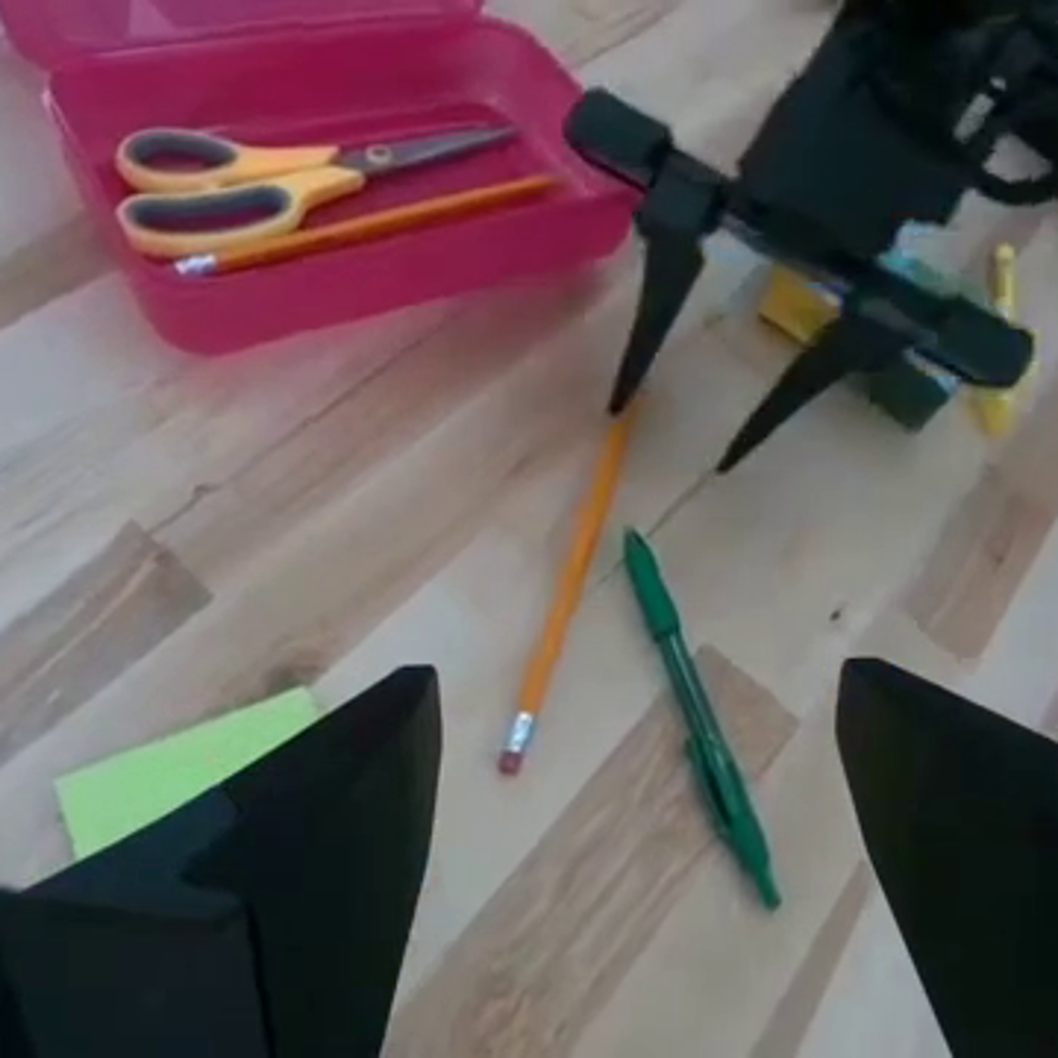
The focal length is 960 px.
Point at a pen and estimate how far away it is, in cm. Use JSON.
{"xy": [718, 774], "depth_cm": 33.0}
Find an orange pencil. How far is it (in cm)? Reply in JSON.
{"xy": [592, 512], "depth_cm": 37.3}
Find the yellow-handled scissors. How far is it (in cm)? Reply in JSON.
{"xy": [227, 201], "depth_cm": 38.6}
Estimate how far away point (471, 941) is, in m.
0.290
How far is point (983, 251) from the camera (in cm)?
53.4
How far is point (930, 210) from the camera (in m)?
0.317
